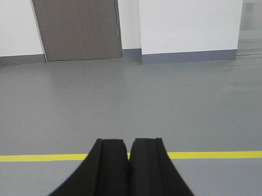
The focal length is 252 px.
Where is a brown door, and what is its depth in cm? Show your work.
Location: (76, 18)
Opposite edges: (37, 21), (118, 17)
Size in pixels = sqrt((118 - 37)^2 + (21 - 17)^2) = 81 px
True size: about 87.6 cm
Depth = focal length * true size / size in pixels = 252 * 87.6 / 81 = 272.5 cm
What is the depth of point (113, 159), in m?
0.117
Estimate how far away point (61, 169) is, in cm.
134.8
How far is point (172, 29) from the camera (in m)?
2.401
